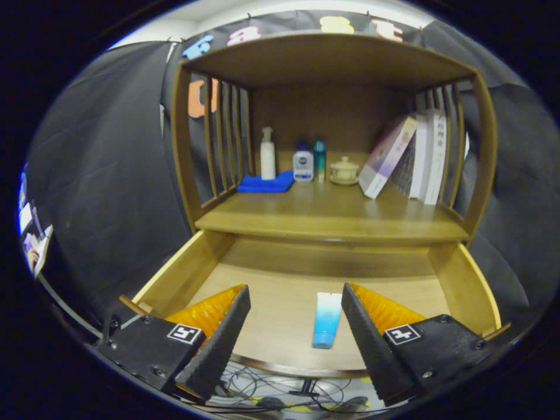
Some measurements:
How much more distant from the viewpoint is the surface at column 182, row 169 than the flat blue-and-white tube near column 326, row 319?
Answer:
7.0 centimeters.
The surface at column 179, row 198 is further than the surface at column 416, row 197 by how much?
Answer:
78.9 centimeters.
Where along the depth axis is the surface at column 221, row 136, counting from the camera?
Answer:
40.1 centimeters.
I need to know which is nearer the camera, the surface at column 177, row 282 or the surface at column 335, row 330.
Answer:
The surface at column 335, row 330.
From this vantage point, how far off is the surface at column 332, row 77?
Answer:
37.3 centimeters.
Distance from the flat blue-and-white tube near column 326, row 319 to the surface at column 416, row 197?
Answer:
38.4 centimeters.
